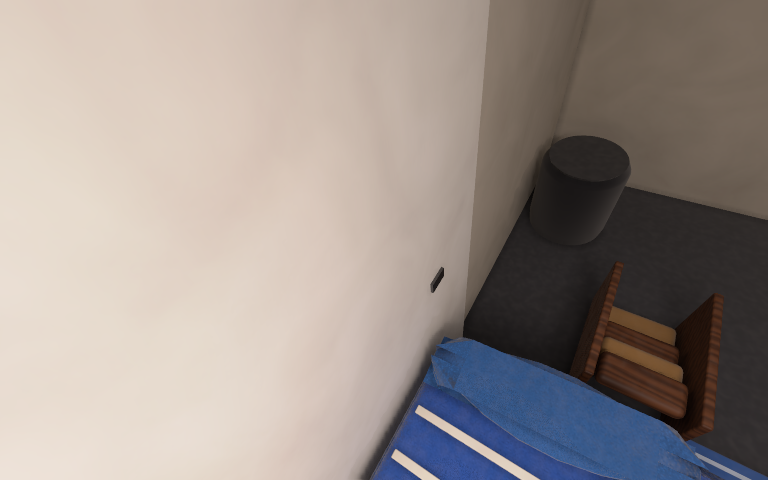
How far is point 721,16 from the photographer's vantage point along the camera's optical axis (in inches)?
71.60

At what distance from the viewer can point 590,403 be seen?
3.640 feet

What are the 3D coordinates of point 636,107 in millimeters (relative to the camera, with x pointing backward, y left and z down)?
(-2313, -1664, -873)

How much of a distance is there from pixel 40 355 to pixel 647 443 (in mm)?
1376

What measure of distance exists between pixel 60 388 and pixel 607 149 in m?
2.586

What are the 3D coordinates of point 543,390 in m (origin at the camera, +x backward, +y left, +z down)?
(-1.152, -0.523, 0.494)

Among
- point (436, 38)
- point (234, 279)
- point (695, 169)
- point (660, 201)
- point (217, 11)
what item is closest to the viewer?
point (217, 11)

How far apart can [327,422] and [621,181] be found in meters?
2.078

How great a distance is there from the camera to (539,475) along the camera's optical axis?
1090mm

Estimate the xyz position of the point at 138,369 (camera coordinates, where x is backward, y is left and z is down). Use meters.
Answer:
(-0.368, 0.257, 0.136)

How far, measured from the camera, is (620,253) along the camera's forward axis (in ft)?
7.703

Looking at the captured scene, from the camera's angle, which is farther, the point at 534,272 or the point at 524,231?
the point at 524,231

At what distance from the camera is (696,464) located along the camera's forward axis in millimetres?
979

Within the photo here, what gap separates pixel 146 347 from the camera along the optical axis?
367 millimetres

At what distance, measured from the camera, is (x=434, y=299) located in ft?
4.196

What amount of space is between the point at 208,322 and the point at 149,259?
0.120 metres

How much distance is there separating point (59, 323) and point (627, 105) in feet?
9.655

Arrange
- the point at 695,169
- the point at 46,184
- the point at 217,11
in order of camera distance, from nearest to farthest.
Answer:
the point at 46,184, the point at 217,11, the point at 695,169

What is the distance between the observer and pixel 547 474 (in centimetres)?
108.9

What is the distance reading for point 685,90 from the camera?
6.930ft

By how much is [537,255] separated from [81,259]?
2.508 m

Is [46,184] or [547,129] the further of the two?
[547,129]

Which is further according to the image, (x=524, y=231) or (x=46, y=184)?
(x=524, y=231)
